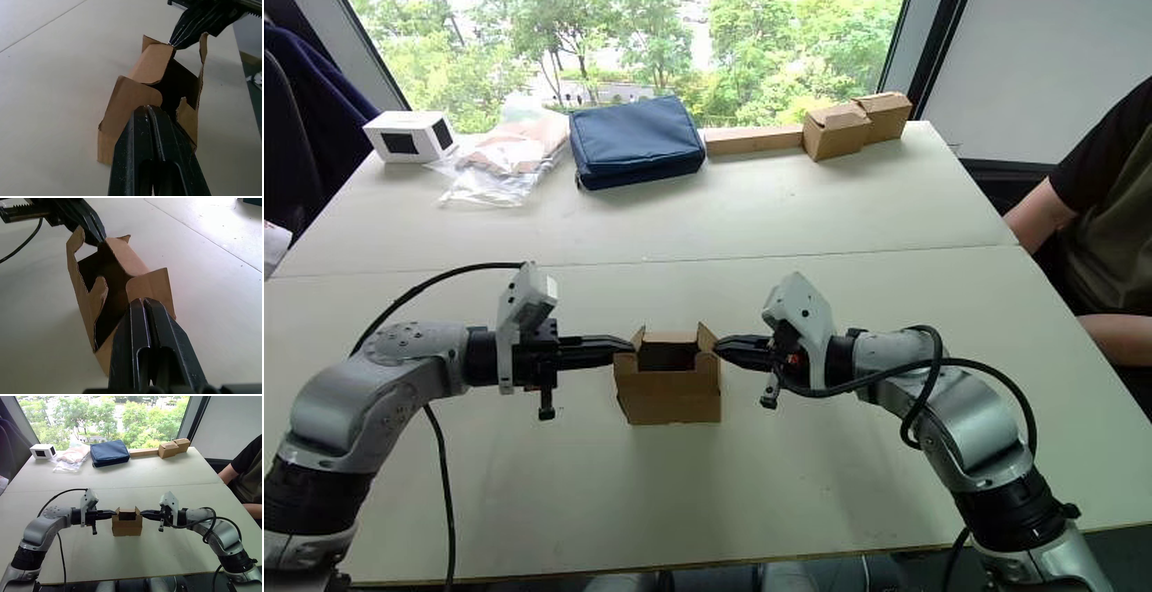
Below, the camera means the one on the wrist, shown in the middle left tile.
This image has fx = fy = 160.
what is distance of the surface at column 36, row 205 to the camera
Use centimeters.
16.0

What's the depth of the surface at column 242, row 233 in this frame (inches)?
11.4

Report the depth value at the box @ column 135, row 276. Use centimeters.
10.8

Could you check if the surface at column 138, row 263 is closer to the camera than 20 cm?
yes

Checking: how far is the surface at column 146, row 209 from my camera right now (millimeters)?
385

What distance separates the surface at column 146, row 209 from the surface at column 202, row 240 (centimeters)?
17.3

